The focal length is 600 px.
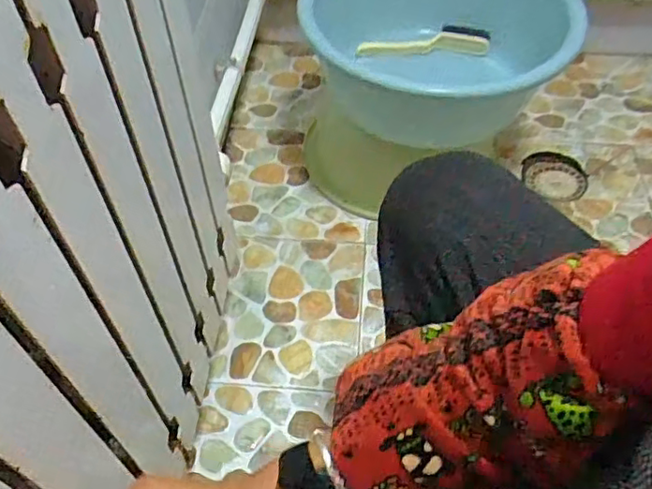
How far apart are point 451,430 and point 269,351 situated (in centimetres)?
57.3

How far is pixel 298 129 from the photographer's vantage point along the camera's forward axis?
4.240 feet

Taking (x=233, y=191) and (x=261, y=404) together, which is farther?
(x=233, y=191)

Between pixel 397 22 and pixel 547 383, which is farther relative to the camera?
pixel 397 22

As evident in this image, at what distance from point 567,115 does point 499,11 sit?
0.257 metres

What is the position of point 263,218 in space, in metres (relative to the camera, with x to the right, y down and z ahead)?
(-0.118, -0.043, 1.126)

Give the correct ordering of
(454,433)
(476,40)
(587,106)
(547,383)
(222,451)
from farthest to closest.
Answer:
1. (587,106)
2. (476,40)
3. (222,451)
4. (454,433)
5. (547,383)

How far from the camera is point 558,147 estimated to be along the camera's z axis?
127.0cm

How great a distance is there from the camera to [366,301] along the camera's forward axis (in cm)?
99.9

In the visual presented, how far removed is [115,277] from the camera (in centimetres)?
53.3

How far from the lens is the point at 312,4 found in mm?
1110

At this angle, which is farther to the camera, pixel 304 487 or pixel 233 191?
pixel 233 191

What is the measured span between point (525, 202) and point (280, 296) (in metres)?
0.575

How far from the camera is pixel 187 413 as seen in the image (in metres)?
0.685

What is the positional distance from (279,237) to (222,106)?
295 mm

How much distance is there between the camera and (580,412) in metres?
0.339

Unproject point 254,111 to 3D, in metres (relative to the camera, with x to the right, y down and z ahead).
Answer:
(-0.157, -0.276, 1.319)

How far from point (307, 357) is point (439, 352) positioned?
20.89 inches

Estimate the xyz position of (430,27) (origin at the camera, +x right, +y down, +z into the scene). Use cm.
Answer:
(19.4, -40.4, 121.0)

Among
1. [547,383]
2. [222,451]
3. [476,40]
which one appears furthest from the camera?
[476,40]

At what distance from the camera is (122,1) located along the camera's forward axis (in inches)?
18.27

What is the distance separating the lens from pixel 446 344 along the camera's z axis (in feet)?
1.390

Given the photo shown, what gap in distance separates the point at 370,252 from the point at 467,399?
0.680 metres
